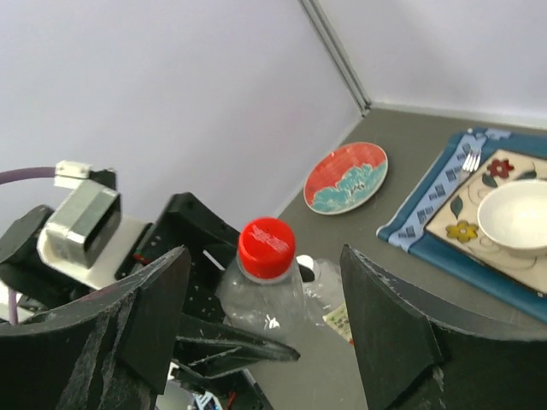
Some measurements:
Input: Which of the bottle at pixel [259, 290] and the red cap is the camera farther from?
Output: bottle
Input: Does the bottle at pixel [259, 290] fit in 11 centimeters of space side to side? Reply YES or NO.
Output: YES.
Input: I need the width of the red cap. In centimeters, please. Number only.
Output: 2.8
